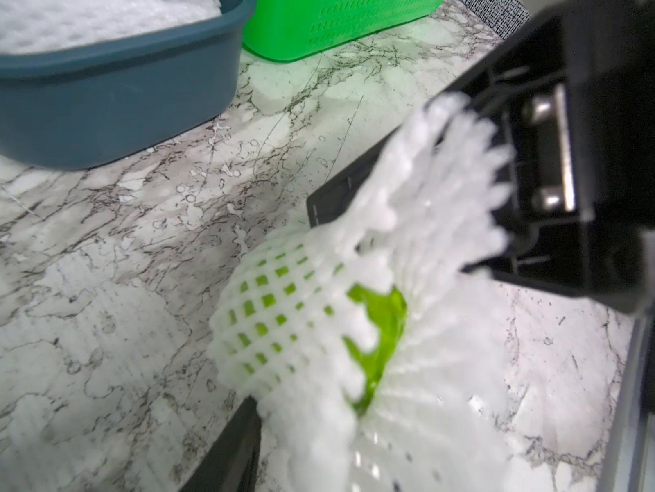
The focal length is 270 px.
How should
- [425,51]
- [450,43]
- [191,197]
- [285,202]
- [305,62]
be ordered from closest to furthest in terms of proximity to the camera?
[191,197] < [285,202] < [305,62] < [425,51] < [450,43]

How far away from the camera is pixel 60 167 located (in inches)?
5.18

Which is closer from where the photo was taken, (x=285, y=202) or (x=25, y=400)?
(x=25, y=400)

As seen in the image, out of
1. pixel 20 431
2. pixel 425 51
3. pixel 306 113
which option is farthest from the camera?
pixel 425 51

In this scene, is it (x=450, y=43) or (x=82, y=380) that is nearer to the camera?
(x=82, y=380)

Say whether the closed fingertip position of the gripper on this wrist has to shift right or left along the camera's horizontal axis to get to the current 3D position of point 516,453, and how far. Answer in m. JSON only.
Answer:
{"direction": "right", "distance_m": 0.109}

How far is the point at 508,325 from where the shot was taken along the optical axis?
19.4 cm

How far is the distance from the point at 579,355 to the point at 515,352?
0.06 metres

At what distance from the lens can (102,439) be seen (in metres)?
0.10

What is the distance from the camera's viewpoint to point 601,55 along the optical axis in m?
0.07

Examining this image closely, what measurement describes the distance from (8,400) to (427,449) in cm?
14.8

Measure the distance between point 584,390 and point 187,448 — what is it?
0.25 metres

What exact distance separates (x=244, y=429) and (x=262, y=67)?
0.24 meters

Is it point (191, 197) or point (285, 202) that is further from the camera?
point (285, 202)

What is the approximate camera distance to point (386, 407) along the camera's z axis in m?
0.07

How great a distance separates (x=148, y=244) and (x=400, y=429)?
0.14 metres

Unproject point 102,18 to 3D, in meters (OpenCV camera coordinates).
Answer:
(-0.096, -0.090, 0.114)

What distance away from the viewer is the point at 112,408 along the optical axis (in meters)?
0.11

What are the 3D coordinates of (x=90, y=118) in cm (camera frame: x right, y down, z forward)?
(-10.5, -5.2, 11.7)

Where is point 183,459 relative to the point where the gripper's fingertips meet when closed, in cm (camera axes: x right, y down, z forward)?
(-5.5, 2.9, 1.3)

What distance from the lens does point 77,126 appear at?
11.6 cm

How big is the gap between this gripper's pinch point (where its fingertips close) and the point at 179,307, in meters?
0.08

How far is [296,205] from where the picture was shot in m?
0.18

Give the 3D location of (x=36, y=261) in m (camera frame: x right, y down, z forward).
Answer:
(-0.132, 0.007, 0.118)

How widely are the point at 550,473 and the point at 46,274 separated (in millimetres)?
278

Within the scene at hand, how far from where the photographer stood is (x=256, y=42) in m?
0.21

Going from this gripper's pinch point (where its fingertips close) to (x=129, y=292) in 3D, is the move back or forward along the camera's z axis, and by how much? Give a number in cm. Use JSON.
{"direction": "forward", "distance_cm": 3.1}
